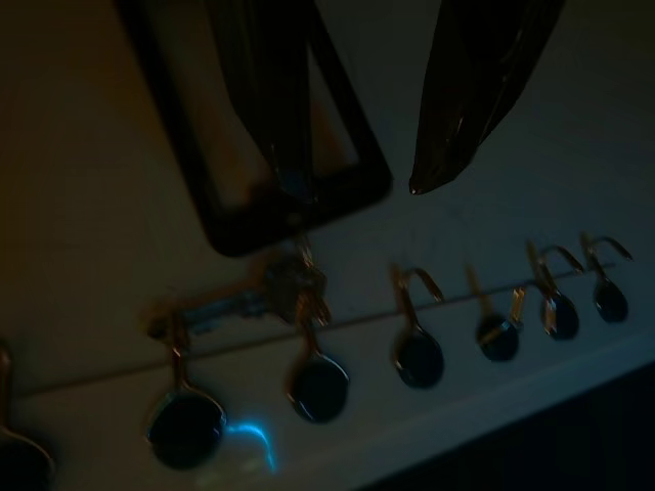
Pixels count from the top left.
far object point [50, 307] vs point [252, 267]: point [252, 267]
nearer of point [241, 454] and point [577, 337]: point [241, 454]
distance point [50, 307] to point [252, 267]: 5.7 centimeters
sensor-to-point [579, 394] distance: 18.8 centimeters
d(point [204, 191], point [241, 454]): 8.2 centimeters
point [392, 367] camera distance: 14.9 centimeters
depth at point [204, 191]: 12.9 centimeters
